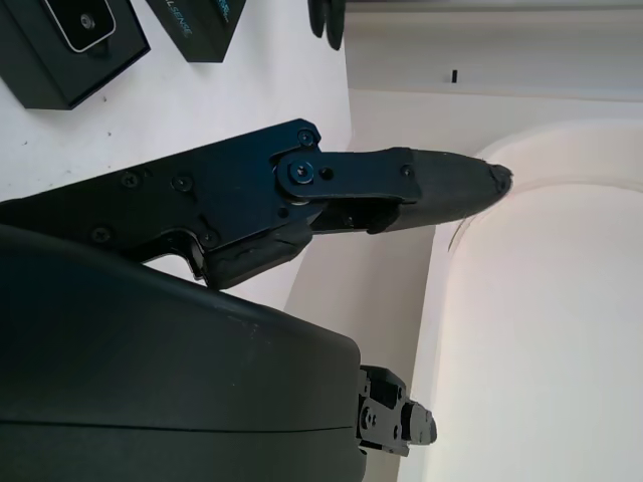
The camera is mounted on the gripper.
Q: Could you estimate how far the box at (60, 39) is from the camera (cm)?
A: 21.5cm or so.
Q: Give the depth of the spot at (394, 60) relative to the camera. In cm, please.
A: 158.1cm, roughly.
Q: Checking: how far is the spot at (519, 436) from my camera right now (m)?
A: Somewhere near 0.702m.
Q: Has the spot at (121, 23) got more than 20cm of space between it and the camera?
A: Yes
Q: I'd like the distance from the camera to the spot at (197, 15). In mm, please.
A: The camera is 324mm from the spot at (197, 15).
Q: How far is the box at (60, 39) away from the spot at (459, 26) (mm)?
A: approx 1822mm
